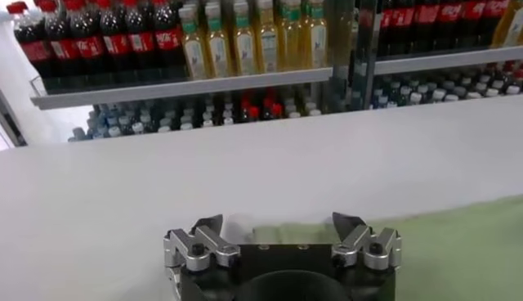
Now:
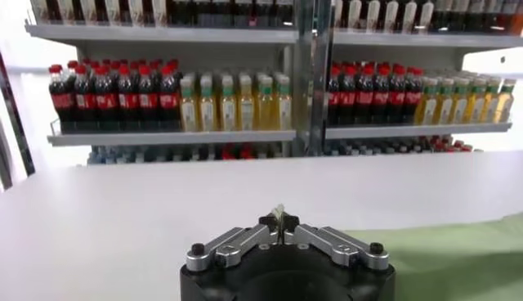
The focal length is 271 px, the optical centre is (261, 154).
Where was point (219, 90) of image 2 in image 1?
[231, 19]
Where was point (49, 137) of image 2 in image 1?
[33, 99]
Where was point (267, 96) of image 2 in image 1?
[294, 22]
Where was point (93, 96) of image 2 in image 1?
[72, 41]
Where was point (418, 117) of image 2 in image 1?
[499, 36]
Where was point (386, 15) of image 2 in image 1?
out of view
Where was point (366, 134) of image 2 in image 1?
[424, 65]
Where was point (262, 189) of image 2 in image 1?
[318, 175]
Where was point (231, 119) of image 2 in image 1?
[249, 58]
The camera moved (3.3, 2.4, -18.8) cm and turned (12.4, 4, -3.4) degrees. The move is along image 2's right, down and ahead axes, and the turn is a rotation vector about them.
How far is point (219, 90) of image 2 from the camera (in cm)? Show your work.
Same point in image 1: (231, 19)
Lens distortion: small
Corrected for the turn = (231, 19) rotated by (-12.4, -4, 3.4) degrees = (221, 83)
Disparity in y = 83 − 90 = -7 px, too small to triangulate
Depth ≈ 102.4 cm
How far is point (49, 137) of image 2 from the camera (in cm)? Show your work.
Same point in image 1: (33, 99)
Lens distortion: small
Corrected for the turn = (33, 99) rotated by (-12.4, -4, 3.4) degrees = (8, 142)
Disparity in x = 8 − 49 = -41 px
Pixels from centre = 8 − 261 = -253 px
Depth = (focal length × move right − pixels from centre × move ahead) / disparity = (271 × 3.3 − (-253) × (-18.8)) / (-41) = (894.3 − 4756.4) / (-41) = -3862.1 / (-41) = 94.2 cm
